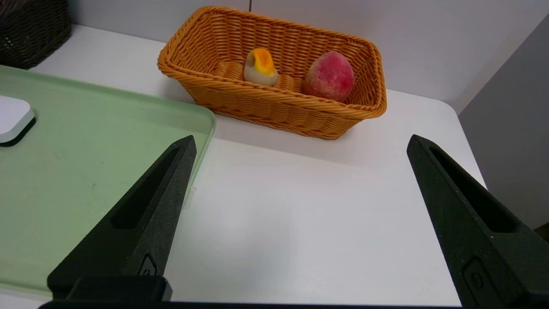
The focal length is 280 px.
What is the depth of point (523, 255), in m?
0.07
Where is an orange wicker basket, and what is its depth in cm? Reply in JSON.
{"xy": [206, 49], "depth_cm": 45.1}
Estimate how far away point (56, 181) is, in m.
0.31
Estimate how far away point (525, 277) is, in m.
0.06
